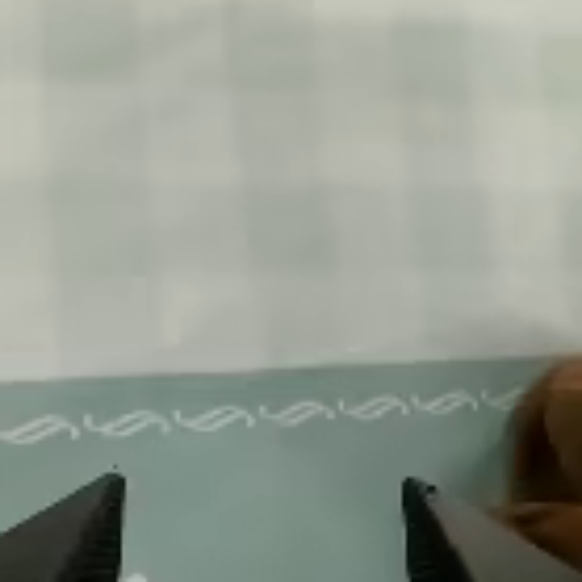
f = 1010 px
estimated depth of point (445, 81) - 46.2 centimetres
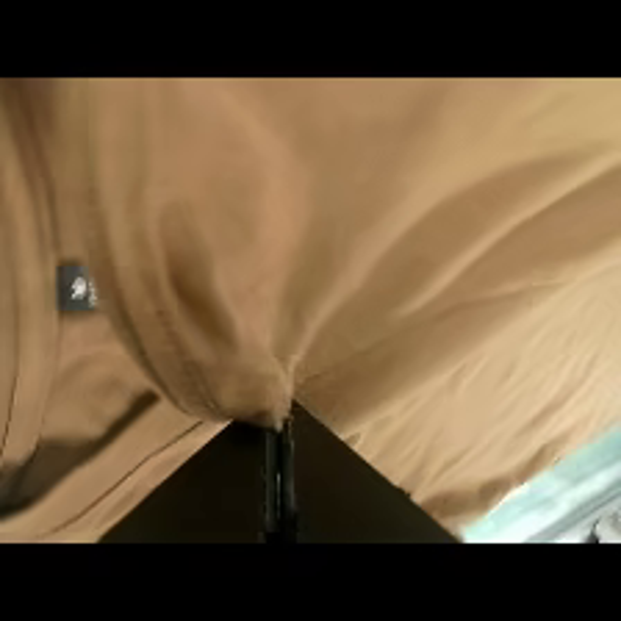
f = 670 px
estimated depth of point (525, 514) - 54.2 centimetres
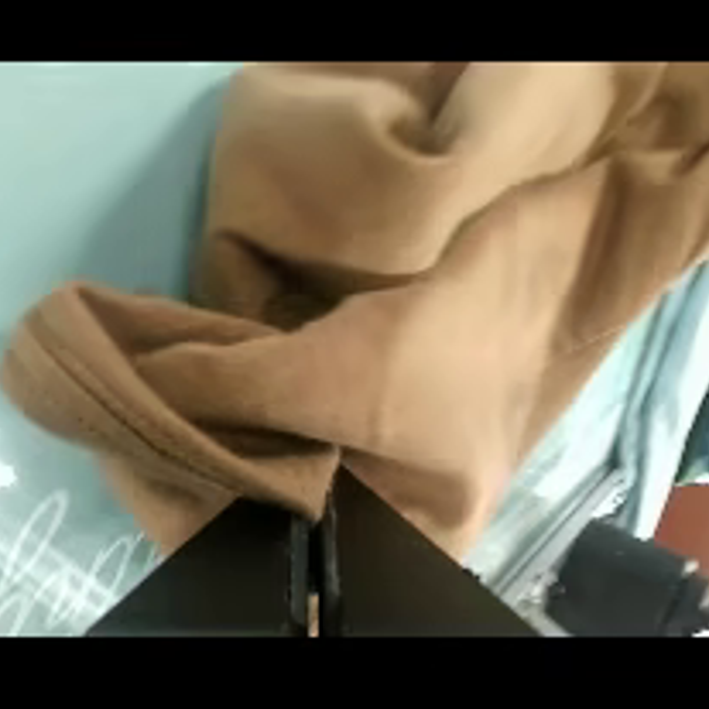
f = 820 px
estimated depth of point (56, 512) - 18.2 centimetres
